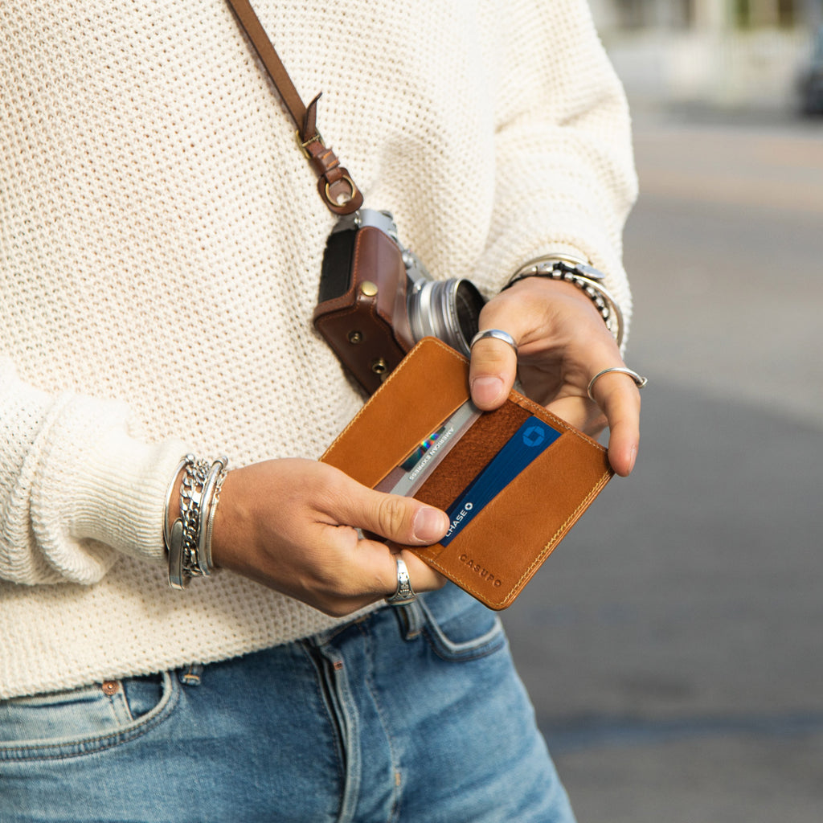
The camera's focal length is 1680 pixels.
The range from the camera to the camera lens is 96 cm.
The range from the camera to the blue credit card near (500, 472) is 91 cm.
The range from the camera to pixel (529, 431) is 91 cm.
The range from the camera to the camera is 93 cm.
